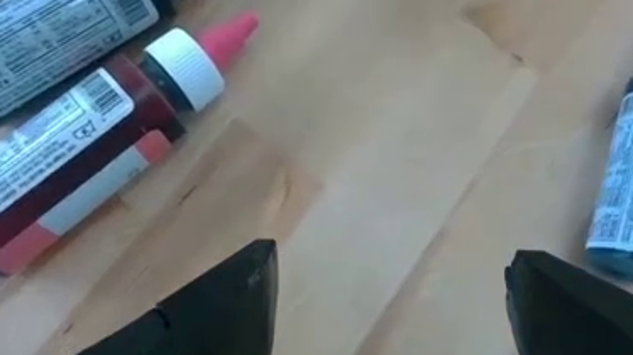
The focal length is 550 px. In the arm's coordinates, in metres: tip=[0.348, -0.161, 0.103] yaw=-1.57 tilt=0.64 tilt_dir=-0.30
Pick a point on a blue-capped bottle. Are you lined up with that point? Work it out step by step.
Blue-capped bottle: pixel (78, 5)
Spot straight below the gripper: (321, 288)
Error right in the image: about -0.086 m
Error up in the image: about 0.088 m
Image right, in the arm's axes = (cos(yaw), sin(yaw)) = (cos(-1.57), sin(-1.57)) = (0.001, -1.000)
Image up, in the arm's axes = (-sin(yaw), cos(yaw)) = (1.000, 0.001)
Move = error right * image right + error up * image up = -0.086 * (0.001, -1.000) + 0.088 * (1.000, 0.001) = (0.088, 0.086) m
Target = tip + move = (0.348, -0.161) + (0.088, 0.086) = (0.436, -0.075) m
Distance to move = sqrt(0.088^2 + 0.086^2) = 0.123 m
Lined up (within 0.02 m)? 0.123 >= 0.02, so no
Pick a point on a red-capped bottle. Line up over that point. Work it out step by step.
Red-capped bottle: pixel (78, 139)
Spot straight below the gripper: (321, 288)
Error right in the image: about -0.080 m
Error up in the image: about 0.043 m
Image right, in the arm's axes = (cos(yaw), sin(yaw)) = (cos(-1.57), sin(-1.57)) = (0.001, -1.000)
Image up, in the arm's axes = (-sin(yaw), cos(yaw)) = (1.000, 0.001)
Move = error right * image right + error up * image up = -0.080 * (0.001, -1.000) + 0.043 * (1.000, 0.001) = (0.043, 0.080) m
Target = tip + move = (0.348, -0.161) + (0.043, 0.080) = (0.391, -0.081) m
Distance to move = sqrt(0.043^2 + 0.080^2) = 0.091 m
Lined up to begin with (within 0.02 m)? 0.091 >= 0.02, so no
